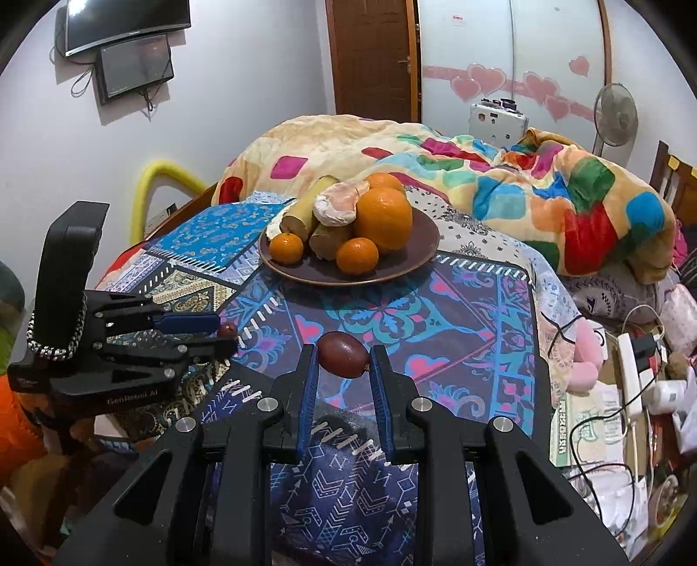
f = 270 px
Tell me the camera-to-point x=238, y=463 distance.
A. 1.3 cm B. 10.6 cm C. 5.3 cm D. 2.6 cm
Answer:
C.
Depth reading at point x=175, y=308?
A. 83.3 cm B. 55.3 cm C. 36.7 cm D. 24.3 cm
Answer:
D.
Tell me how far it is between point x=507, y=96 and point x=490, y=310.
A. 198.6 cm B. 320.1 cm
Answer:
A.
